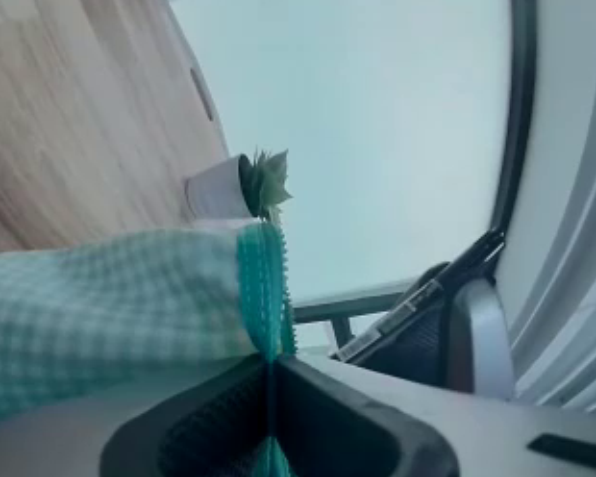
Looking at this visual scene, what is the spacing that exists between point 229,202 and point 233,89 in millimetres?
690

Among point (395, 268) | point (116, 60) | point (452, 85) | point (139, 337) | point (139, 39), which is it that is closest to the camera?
point (139, 337)

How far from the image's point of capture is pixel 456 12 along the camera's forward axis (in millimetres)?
739

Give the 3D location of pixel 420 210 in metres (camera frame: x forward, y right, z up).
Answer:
(1.255, 0.543, 0.119)

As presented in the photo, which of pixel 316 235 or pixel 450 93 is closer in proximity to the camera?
pixel 450 93

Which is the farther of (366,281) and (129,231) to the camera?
(366,281)

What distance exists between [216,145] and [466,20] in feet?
2.993

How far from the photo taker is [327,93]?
93.0cm

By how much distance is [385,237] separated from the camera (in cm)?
135.7

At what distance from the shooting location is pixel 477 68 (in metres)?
0.854

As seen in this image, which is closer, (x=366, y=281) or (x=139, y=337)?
(x=139, y=337)

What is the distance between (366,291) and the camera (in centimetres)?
159.7

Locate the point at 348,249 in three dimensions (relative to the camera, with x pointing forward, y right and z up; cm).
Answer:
(140.3, 24.6, -5.2)

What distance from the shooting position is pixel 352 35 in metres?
0.805

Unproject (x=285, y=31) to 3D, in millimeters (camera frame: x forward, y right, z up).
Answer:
(791, -26, 652)

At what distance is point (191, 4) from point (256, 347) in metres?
1.031

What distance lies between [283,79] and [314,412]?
1.006 m

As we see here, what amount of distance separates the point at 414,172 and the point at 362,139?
0.869 ft

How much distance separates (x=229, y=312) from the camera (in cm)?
10.6

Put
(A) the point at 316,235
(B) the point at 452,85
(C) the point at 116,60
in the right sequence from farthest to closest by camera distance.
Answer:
(A) the point at 316,235
(B) the point at 452,85
(C) the point at 116,60

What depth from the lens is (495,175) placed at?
1.129m

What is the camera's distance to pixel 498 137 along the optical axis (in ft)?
3.332

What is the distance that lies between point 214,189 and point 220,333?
1.133ft
